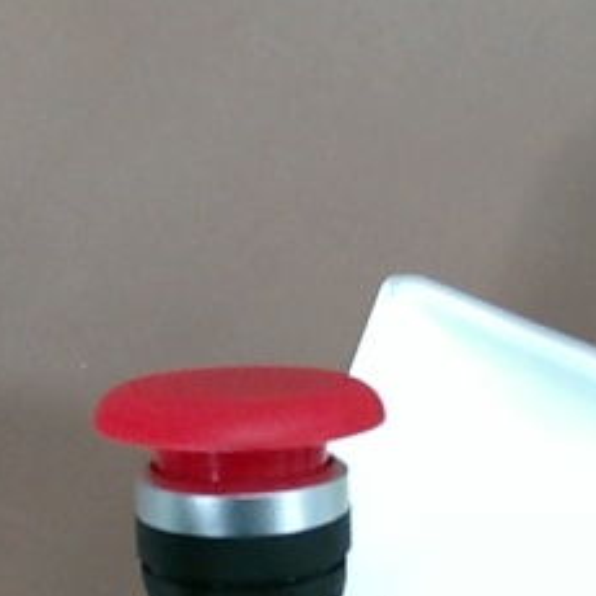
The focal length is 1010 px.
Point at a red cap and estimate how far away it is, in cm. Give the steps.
Location: (226, 428)
Edges: (102, 435), (382, 421)
Span in the image = sqrt((382 - 102)**2 + (435 - 421)**2) = 280 px
Real span ~ 3.9 cm
Depth = focal length * real span / span in the image = 1010 * 3.9 / 280 = 14.1 cm
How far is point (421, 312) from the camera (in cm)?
30.2
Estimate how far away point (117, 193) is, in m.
0.47
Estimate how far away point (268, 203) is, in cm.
47.0
